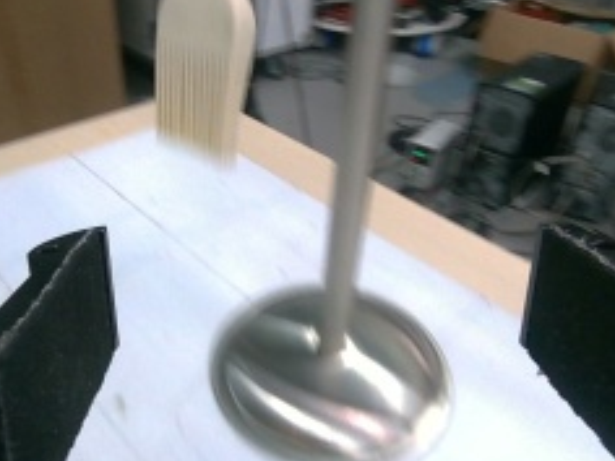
Q1. Need to know the nearer one: point (543, 300) or point (181, 261).
A1. point (543, 300)

Q2. How far into the scene is point (282, 100), counting from the camera in inches? Leave out the unit.
A2. 94.2

Q3. Looking at this photo, what's the depth of point (454, 277) in inches? Leave out the unit.
A3. 17.1

Q4. Which is at less depth: point (405, 194) or point (392, 63)?
A4. point (405, 194)

Q5. Please give distance of point (405, 194) from point (392, 63). (Unit: inches) Leave out the unit.
A5. 49.6

Q6. Estimate how far point (181, 261) lies from point (282, 100) in the physical scene. (Unit: inches) Leave out the unit.
A6. 80.6

